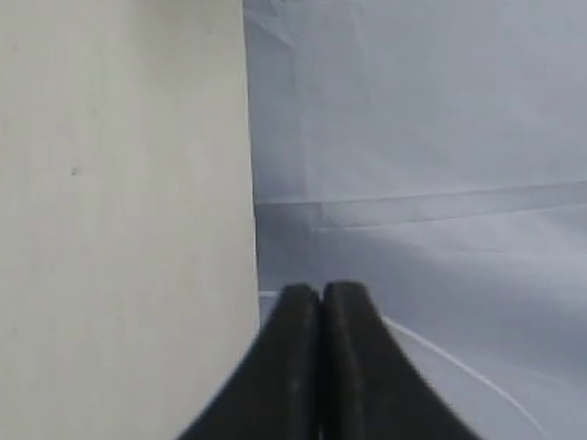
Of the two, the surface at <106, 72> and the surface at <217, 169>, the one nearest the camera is the surface at <106, 72>.
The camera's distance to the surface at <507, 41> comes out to 74.4 cm.
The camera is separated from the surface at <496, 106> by 77.1 cm.
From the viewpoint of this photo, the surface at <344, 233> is 86.7 cm away.
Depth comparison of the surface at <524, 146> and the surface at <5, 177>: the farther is the surface at <524, 146>.
